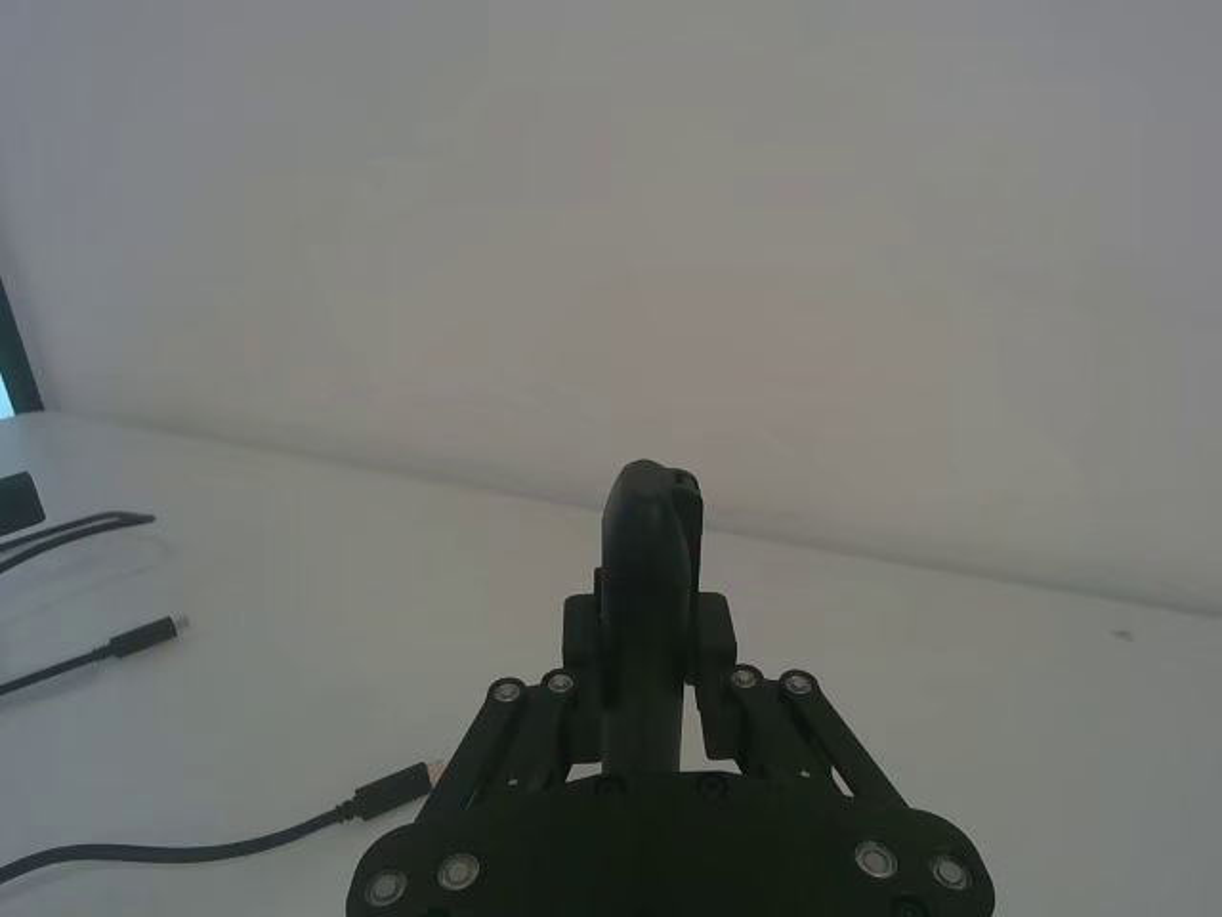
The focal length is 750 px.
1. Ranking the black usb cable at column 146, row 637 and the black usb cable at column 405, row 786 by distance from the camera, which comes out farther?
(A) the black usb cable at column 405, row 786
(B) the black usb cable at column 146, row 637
B
